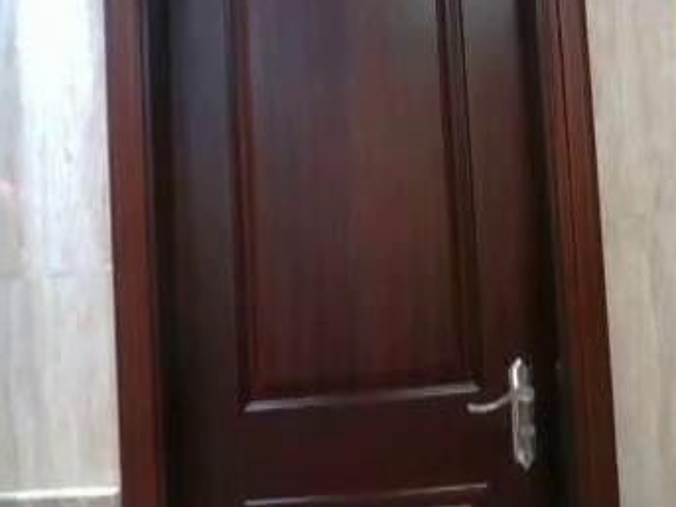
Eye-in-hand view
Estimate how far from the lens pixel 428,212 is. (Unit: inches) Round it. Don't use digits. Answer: Forty-seven inches
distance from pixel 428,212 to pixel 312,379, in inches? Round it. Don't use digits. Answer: Twelve inches
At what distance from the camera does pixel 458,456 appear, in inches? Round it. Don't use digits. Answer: Forty-five inches
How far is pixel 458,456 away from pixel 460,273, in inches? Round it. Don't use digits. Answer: Ten inches
